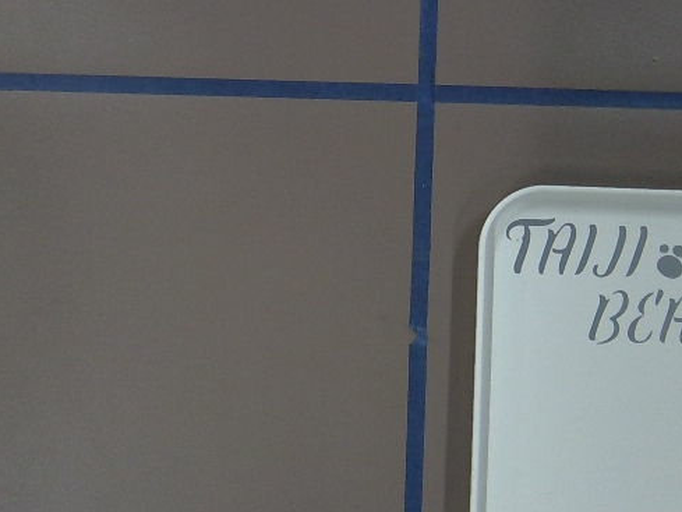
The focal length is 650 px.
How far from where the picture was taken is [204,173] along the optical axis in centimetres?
36.3

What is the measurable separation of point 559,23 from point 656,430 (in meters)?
0.233

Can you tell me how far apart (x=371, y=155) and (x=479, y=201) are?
6.5cm

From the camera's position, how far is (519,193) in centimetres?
35.9

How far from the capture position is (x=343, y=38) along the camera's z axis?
36.6 centimetres

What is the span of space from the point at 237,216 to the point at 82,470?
16.9cm

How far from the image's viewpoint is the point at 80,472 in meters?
0.360

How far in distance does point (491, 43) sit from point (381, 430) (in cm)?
22.5

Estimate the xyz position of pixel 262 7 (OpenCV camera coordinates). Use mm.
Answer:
(-44, -140, 364)

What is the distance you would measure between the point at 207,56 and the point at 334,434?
225 millimetres

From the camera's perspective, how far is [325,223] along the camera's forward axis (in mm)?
365

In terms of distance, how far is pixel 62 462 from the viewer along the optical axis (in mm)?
360

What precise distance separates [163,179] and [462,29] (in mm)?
187

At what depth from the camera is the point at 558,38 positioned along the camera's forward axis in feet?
1.212

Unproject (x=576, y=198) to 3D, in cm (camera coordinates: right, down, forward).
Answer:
(13.0, -3.1, 36.5)

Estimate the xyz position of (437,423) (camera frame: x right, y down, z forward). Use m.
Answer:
(0.054, 0.094, 0.367)

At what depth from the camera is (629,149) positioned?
371 millimetres

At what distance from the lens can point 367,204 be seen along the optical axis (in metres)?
0.366
